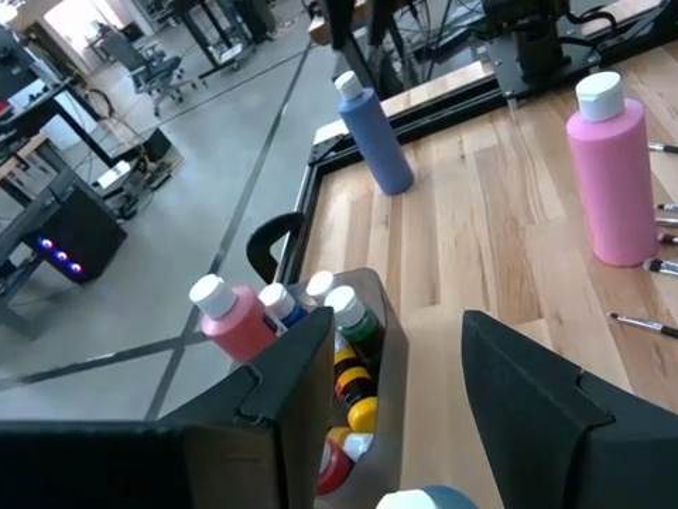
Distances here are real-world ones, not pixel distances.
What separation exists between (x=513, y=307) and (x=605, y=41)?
428mm

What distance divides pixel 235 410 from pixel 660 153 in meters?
0.523

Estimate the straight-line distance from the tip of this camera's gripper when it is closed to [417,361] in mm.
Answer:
321

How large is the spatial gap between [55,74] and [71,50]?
1.977m

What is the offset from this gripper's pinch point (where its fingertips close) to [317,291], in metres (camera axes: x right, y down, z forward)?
(-0.033, 0.011, 0.274)

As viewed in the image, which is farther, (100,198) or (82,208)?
(100,198)

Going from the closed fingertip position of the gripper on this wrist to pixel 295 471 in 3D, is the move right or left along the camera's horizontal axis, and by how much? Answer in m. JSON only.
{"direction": "left", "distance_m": 0.022}

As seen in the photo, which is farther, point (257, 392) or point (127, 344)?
point (127, 344)

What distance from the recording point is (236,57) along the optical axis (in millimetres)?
5586

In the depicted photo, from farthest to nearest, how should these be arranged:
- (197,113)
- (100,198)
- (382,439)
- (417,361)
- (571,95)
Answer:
(197,113)
(100,198)
(571,95)
(417,361)
(382,439)

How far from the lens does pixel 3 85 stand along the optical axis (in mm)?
3390

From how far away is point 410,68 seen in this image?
2.529 metres

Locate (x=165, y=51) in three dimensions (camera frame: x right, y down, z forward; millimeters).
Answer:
(-2305, -2710, 6206)

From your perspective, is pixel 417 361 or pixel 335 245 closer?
pixel 417 361

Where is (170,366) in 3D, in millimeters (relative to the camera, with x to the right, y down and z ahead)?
(-755, 505, 2078)

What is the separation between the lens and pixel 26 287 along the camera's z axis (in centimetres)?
366.1

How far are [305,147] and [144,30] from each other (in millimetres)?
4381

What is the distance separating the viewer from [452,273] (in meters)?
0.469

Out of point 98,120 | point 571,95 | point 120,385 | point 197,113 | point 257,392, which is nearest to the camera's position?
point 257,392

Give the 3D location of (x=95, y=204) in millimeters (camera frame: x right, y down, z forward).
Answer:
(-1741, -359, 3341)

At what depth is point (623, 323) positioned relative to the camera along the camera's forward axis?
344 mm

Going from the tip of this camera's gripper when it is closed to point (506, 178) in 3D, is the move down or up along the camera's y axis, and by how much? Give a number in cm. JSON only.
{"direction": "up", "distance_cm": 10.9}

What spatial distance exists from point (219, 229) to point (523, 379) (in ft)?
9.406

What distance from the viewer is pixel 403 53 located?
257.4 centimetres

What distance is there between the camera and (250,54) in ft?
18.718

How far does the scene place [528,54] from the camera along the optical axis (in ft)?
1.971

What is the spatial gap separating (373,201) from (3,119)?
391.4 centimetres
